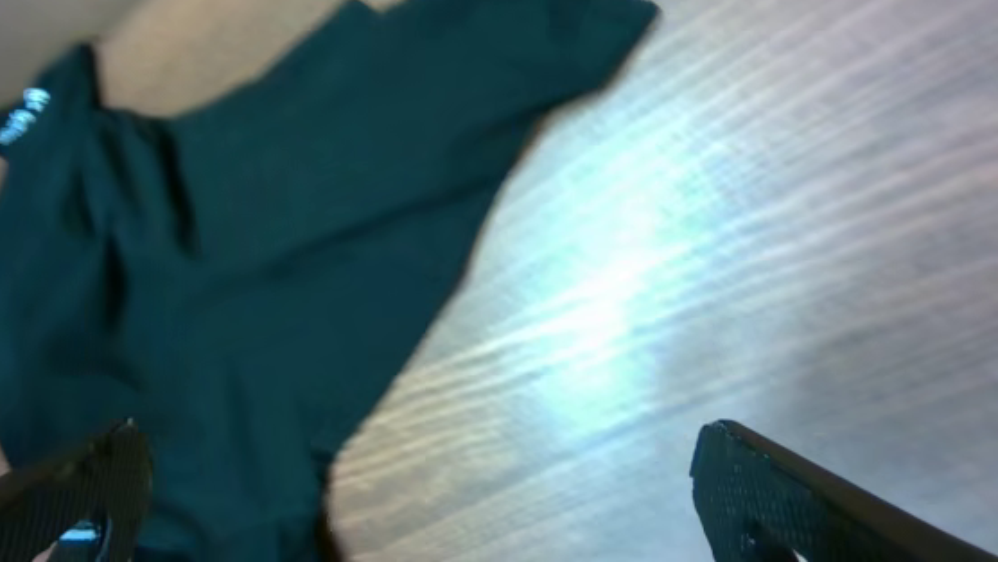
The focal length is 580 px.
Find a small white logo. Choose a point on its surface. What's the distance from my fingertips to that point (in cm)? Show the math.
Where the fingertips would meet: at (419, 450), depth ≈ 9.5 cm
Small white logo: at (36, 96), depth ≈ 51.7 cm
Ahead = object depth − fingertip depth = 51.7 − 9.5 = 42.2 cm
Right of the fingertips ≈ -34.3 cm
Down from the fingertips ≈ -16.0 cm
Straight-line distance = √(ahead² + right² + down²) = √(42.2² + (-34.3)² + (-16.0)²) = 56.7 cm
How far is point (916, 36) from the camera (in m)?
0.251
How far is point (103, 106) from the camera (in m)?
0.505
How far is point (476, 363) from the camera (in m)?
0.336
